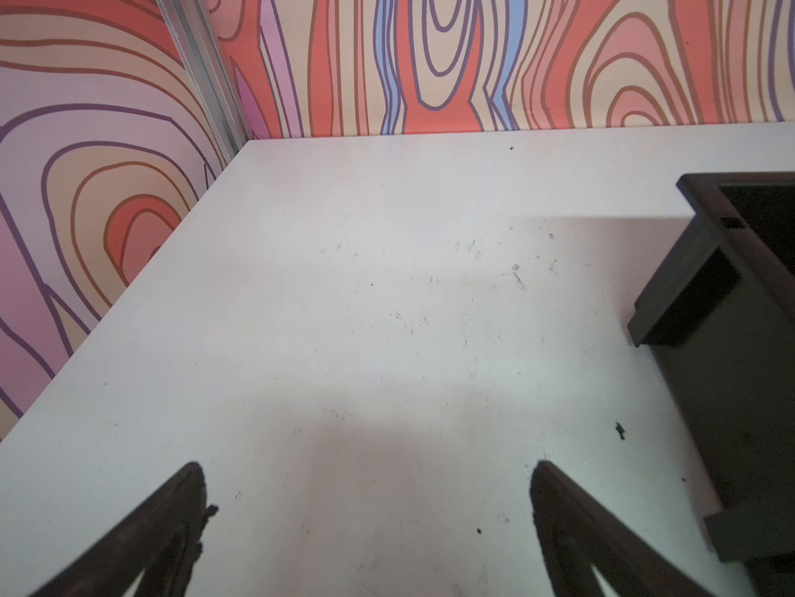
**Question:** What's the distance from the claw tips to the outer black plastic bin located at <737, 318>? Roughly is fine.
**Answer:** 16 cm

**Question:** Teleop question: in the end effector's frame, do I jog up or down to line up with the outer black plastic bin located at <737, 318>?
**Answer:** up

